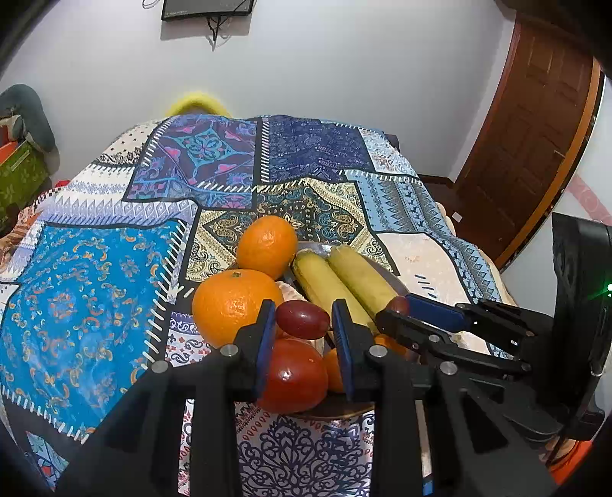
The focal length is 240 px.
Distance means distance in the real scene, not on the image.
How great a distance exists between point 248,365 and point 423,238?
0.314 meters

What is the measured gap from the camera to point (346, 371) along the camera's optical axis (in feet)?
0.248

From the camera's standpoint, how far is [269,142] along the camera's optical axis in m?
0.407

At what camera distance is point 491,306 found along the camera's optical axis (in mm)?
133

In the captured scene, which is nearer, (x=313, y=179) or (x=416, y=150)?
(x=313, y=179)

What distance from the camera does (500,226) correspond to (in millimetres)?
1368

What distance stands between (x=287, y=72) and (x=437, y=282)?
1137 millimetres

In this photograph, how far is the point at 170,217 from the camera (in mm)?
241

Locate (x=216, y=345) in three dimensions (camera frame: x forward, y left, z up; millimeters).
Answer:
(130, 56, -61)

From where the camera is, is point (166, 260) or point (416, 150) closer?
point (166, 260)

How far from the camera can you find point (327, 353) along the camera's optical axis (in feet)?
0.504

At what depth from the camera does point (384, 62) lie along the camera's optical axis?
0.964 m

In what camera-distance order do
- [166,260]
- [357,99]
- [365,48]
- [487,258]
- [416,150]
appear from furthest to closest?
1. [416,150]
2. [357,99]
3. [365,48]
4. [487,258]
5. [166,260]

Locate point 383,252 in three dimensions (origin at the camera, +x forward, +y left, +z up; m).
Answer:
(0.282, -0.096, -0.007)

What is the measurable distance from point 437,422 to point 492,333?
0.354 feet

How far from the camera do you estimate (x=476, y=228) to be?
1.542 metres

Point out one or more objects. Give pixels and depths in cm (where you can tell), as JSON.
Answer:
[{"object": "red grape", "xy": [301, 319], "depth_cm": 11.0}, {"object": "plate", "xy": [394, 285]}]

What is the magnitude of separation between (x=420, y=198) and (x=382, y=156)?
0.373 feet
